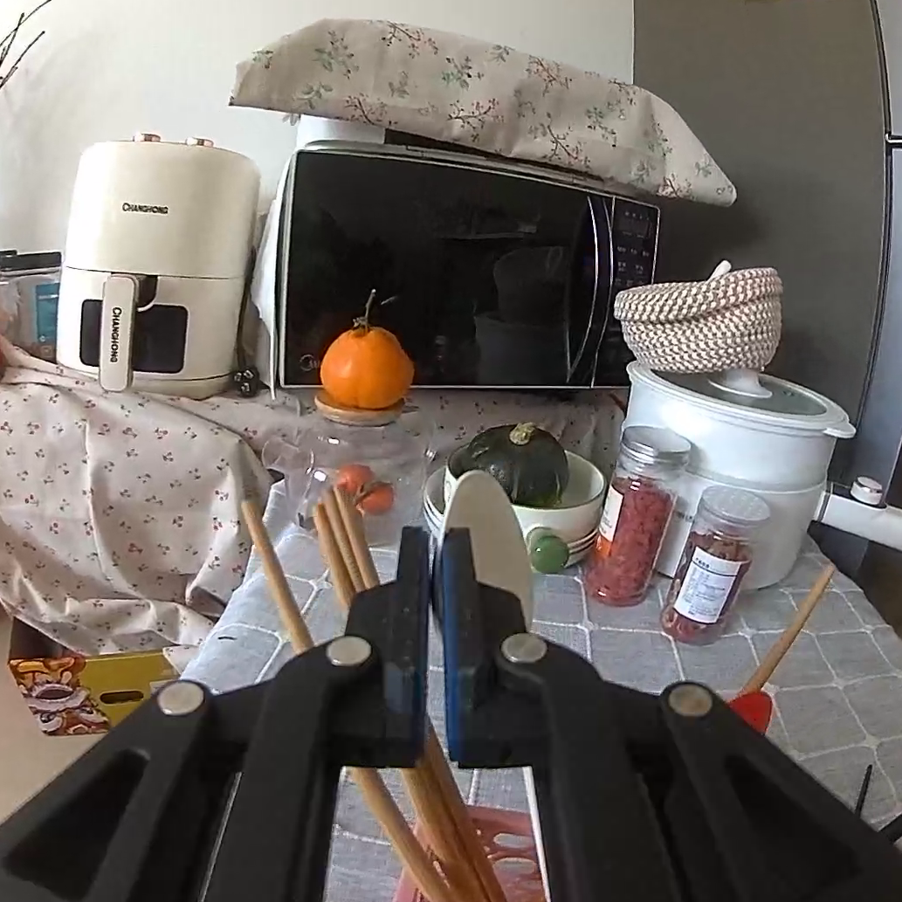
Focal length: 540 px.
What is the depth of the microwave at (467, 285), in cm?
58.9
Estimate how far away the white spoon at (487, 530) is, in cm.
14.4
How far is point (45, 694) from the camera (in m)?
0.44
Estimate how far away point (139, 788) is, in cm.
4.5
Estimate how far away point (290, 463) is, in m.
0.47
